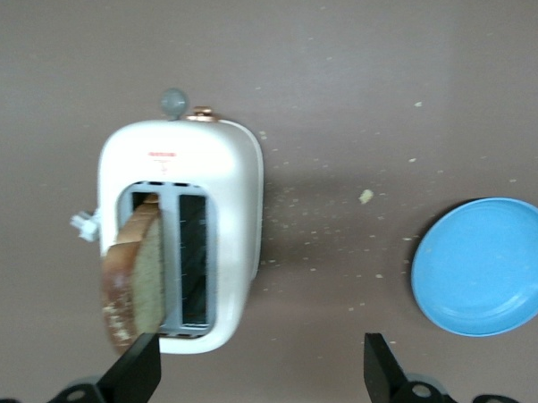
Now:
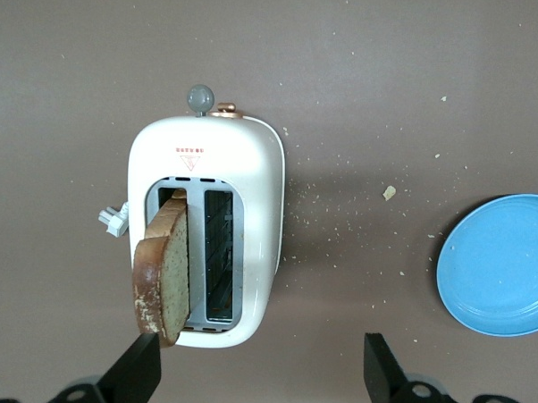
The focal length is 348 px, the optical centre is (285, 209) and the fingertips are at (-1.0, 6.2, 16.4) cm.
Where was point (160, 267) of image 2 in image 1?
[131, 273]
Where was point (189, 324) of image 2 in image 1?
[162, 330]
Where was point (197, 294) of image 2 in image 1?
[171, 299]
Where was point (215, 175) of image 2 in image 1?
[189, 179]
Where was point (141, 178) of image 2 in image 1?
[113, 182]
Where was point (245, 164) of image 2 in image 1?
[219, 169]
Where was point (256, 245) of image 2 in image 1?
[231, 249]
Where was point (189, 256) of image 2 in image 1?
[163, 261]
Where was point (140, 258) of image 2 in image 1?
[110, 264]
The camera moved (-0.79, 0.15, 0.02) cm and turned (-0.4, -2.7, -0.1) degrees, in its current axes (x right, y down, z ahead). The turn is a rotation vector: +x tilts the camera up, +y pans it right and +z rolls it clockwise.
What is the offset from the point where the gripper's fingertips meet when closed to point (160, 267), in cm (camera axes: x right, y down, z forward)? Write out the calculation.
Same point in image 1: (131, 273)
Lens distortion: small, but there's too little parallax to triangulate reliably
Depth by eye ≈ 24.6 cm
Right of the camera = (x - centre x) × depth / focal length = (160 - 285) × 24.6 / 348 = -8.8 cm
Down from the camera = (y - centre y) × depth / focal length = (267 - 209) × 24.6 / 348 = 4.1 cm
From the fingertips = (right, down, depth) - fingertips = (-8.8, 4.1, 24.6) - (-1.0, 6.2, 16.4) = (-7.8, -2.1, 8.2) cm
Between the fingers? no
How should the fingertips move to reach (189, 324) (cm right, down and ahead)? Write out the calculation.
Same point in image 1: (162, 330)
Lens distortion: small
Without the rotation = (162, 330) rotated by (0.4, 2.7, 0.1) degrees = (180, 325)
Parallax in x = 180 - 189 = -9 px, too small to triangulate
Depth by eye ≈ 33.6 cm
Right of the camera ≈ -9.4 cm
Down from the camera ≈ 11.2 cm
From the fingertips = (right, down, depth) - fingertips = (-9.4, 11.2, 33.6) - (-1.0, 6.2, 16.4) = (-8.4, 5.0, 17.2) cm
Between the fingers? no
